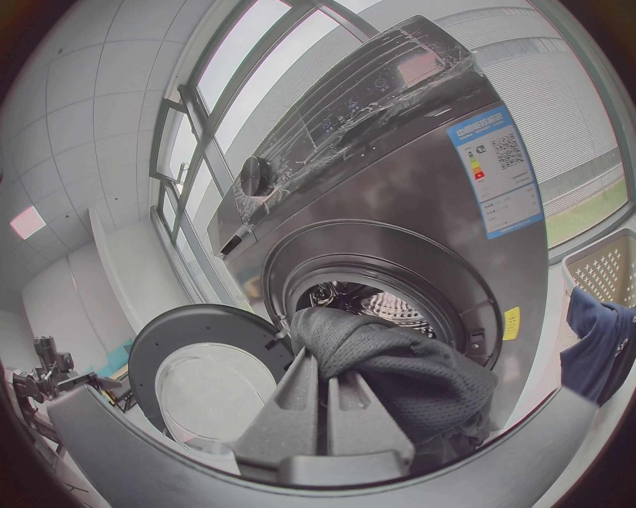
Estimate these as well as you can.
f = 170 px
The surface at (x=249, y=115) appears at a camera distance of 41.7 inches.
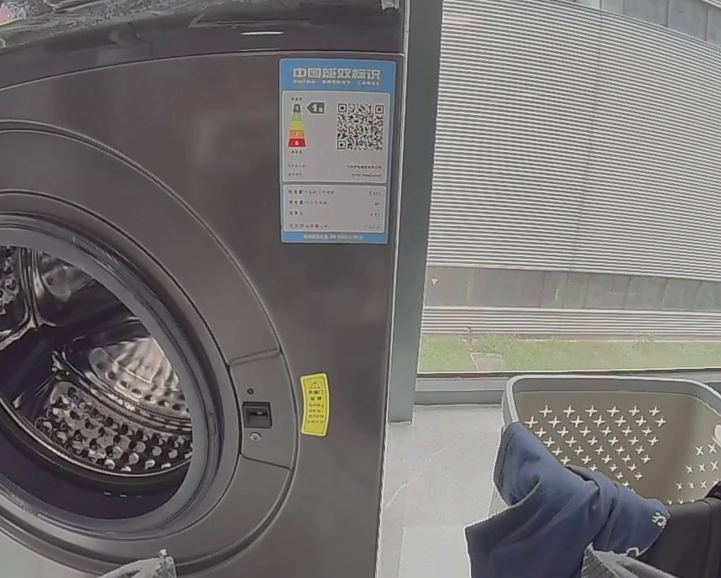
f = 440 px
The surface at (x=274, y=523) appears at a camera distance of 14.0 inches.
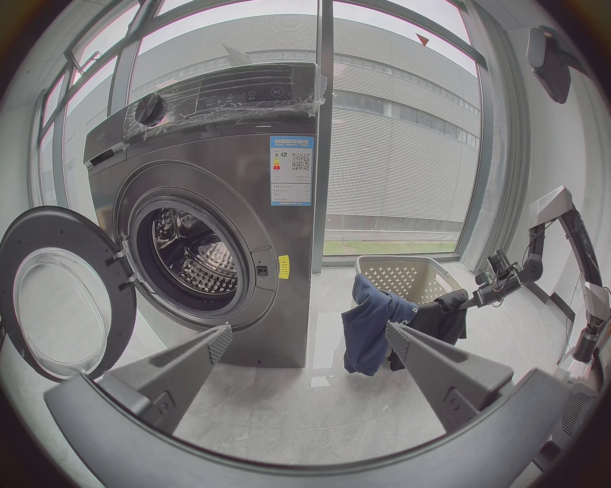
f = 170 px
The surface at (x=309, y=366) appears at a camera distance of 21.5 inches.
